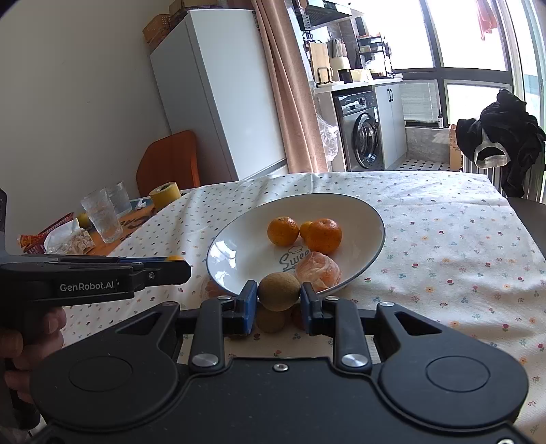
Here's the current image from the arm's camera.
### Estimate the camera's range to point [463, 150]. In mm, please.
around 886 mm

### I'd like to know which is nearer the camera: point [110, 316] or point [254, 49].
point [110, 316]

### Which is the more distant of point [244, 70] and point [196, 48]?
point [244, 70]

